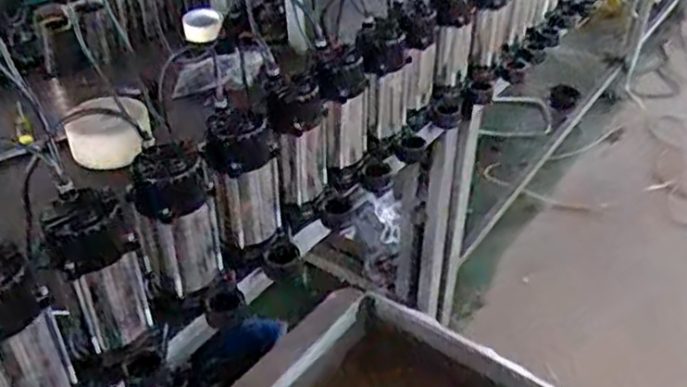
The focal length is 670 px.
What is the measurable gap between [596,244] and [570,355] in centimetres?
43.4

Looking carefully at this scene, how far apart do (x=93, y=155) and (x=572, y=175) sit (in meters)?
1.854

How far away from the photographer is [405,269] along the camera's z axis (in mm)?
1780

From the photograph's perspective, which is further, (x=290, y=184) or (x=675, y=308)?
(x=675, y=308)

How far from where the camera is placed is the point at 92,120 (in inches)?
46.99

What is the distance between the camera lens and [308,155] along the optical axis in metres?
1.041

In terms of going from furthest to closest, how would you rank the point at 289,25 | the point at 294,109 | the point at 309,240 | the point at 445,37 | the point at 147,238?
the point at 289,25
the point at 445,37
the point at 309,240
the point at 294,109
the point at 147,238

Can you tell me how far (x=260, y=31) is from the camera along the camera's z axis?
156.7 cm

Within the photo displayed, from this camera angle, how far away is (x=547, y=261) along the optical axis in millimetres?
2199

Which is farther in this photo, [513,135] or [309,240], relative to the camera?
[513,135]

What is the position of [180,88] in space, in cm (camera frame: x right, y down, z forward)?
(-34.4, -22.1, 141.2)

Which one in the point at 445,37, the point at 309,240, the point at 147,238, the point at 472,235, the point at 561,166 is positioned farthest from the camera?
the point at 561,166

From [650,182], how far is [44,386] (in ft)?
7.548

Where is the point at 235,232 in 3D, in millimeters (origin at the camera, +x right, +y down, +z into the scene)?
(-153, 56, 953)

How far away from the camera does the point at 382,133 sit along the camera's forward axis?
4.099ft

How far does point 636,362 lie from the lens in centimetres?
200.9

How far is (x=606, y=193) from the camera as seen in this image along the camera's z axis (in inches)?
96.42

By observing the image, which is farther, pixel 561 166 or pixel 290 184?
pixel 561 166

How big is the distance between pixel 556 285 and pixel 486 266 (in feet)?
0.767

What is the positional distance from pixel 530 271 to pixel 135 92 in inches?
54.31

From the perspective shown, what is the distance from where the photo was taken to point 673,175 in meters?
2.494

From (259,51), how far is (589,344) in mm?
1323

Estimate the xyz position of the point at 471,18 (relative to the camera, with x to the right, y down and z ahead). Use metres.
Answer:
(0.262, -0.356, 1.369)
